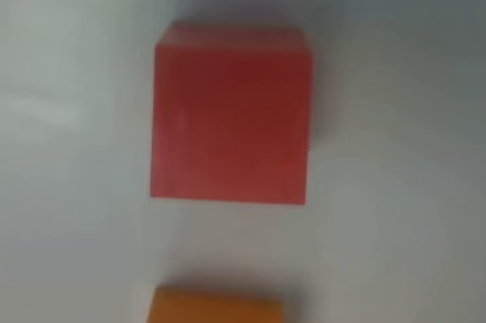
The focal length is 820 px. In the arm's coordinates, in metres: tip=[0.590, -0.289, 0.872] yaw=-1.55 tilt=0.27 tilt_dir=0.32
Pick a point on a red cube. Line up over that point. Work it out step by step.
Red cube: pixel (232, 85)
Going straight down, the gripper lands at: (237, 123)
Gap right in the image ≈ -0.002 m
Gap up in the image ≈ 0.009 m
Image right, in the arm's axes = (cos(yaw), sin(yaw)) = (cos(-1.55), sin(-1.55)) = (0.021, -1.000)
Image up, in the arm's axes = (-sin(yaw), cos(yaw)) = (1.000, 0.021)
Move = gap right × image right + gap up × image up = -0.002 × (0.021, -1.000) + 0.009 × (1.000, 0.021) = (0.009, 0.002) m
Target = tip + move = (0.590, -0.289) + (0.009, 0.002) = (0.599, -0.287) m
Length of the move = √(0.009² + 0.002²) = 0.009 m
Already lined up (within 0.02 m)? 0.009 < 0.02, so yes
